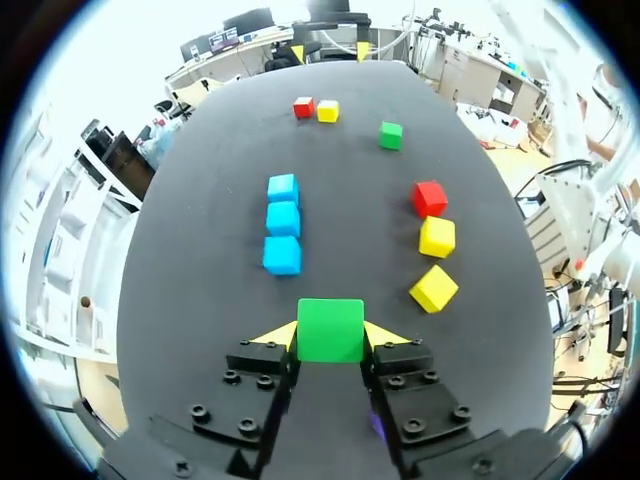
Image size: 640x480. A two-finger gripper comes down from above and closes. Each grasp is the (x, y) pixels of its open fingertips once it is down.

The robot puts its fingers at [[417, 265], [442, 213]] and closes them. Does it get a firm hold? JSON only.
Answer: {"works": false, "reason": "blocked"}

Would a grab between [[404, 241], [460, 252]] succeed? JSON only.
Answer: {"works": true}

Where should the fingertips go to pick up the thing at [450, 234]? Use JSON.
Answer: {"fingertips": [[412, 228], [455, 253]]}

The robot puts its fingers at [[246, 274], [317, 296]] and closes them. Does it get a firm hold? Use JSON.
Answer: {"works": false, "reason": "slips"}

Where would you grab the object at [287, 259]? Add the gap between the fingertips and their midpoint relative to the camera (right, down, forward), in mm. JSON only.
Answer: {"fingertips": [[253, 253], [323, 265]], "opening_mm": 81, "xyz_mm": [-46, 15, 219]}

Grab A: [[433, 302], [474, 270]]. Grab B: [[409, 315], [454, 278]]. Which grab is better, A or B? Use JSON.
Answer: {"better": "B", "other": "finger_hits_object"}

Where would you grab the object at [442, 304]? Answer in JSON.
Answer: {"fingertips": [[417, 260], [442, 325]]}

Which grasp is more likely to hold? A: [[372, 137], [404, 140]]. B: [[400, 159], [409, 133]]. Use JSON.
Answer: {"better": "A", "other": "slips"}

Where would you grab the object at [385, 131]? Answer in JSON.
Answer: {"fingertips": [[373, 137], [406, 144]]}

